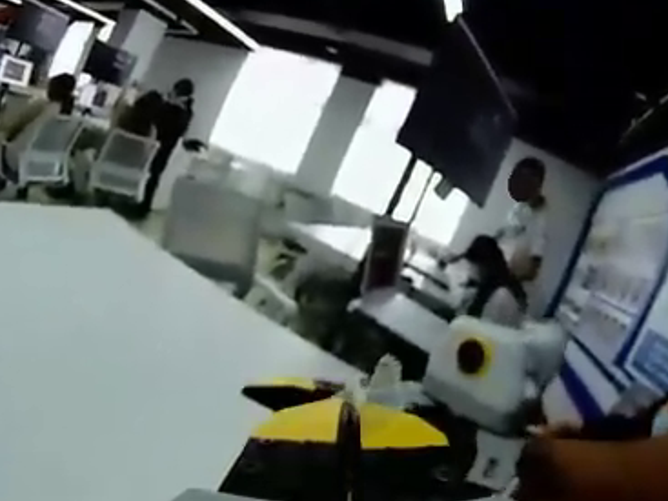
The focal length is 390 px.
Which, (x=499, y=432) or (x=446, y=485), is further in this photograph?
(x=499, y=432)

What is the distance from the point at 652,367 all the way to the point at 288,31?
5.053 meters

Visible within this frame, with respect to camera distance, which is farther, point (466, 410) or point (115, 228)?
point (115, 228)

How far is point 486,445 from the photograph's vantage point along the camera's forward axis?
213 mm

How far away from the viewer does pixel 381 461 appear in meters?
0.078

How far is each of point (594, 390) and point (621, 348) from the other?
1.092 feet

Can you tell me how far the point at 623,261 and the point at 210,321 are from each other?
3074mm

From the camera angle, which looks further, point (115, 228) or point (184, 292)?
point (115, 228)

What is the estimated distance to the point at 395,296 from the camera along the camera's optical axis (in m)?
1.240

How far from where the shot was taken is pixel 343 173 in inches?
201.93

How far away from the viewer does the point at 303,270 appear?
2.384 meters

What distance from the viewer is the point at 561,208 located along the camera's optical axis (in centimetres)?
397.4

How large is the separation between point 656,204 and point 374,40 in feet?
11.284

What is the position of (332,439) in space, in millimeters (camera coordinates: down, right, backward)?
(49, -1, -91)

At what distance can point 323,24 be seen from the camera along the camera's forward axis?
4.118 meters

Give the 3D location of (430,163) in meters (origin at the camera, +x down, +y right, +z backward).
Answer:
(-0.213, 0.237, -0.913)

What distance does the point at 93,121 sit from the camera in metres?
2.946

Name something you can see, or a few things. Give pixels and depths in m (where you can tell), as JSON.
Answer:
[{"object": "dark screen", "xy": [463, 121], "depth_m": 0.937}, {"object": "bag", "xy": [381, 379]}]
